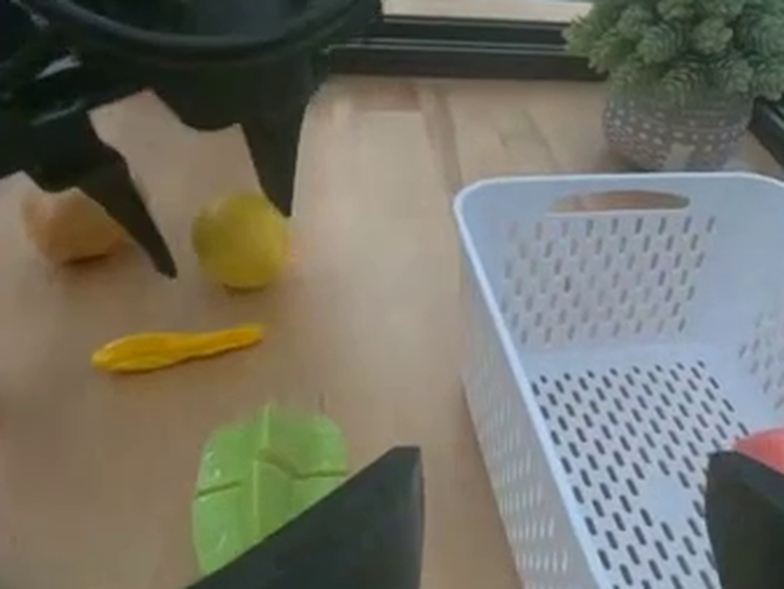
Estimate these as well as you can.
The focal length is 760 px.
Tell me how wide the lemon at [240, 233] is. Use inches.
1.7 in
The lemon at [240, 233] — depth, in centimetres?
34.2 cm
